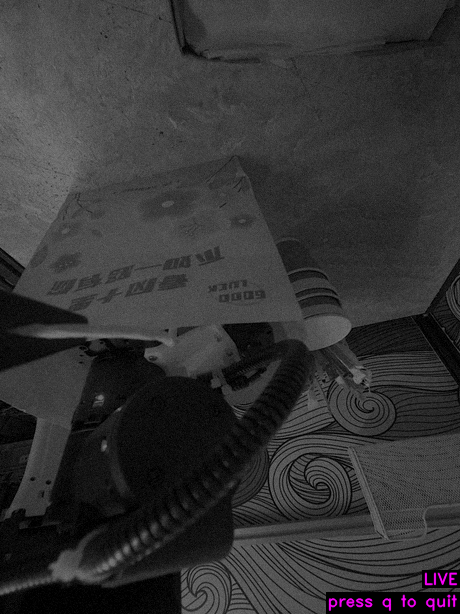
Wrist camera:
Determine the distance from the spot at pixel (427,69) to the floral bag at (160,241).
327 mm
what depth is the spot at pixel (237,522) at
545 mm
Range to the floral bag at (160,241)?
213 mm
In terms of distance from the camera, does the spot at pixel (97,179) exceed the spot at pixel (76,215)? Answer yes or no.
Yes
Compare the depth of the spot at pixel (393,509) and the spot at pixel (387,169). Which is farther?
The spot at pixel (393,509)
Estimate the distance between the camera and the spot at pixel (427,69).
297 mm
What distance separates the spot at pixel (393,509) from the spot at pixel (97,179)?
689 mm
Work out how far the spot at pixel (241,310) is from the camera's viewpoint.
134 mm
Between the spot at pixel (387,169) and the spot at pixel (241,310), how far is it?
361 mm
